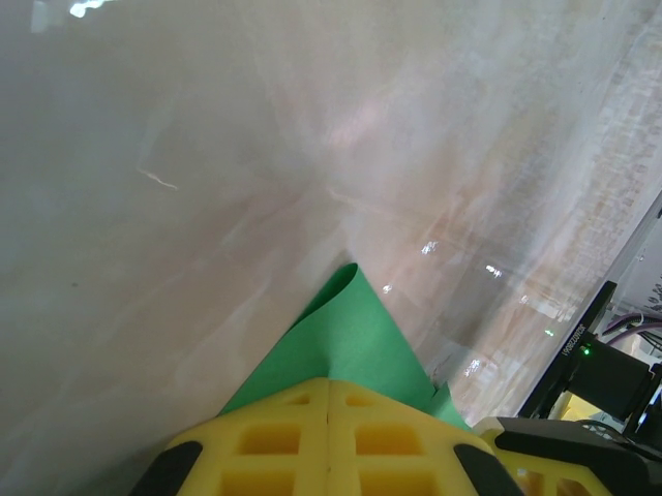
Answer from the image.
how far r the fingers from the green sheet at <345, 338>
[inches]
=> 0.6
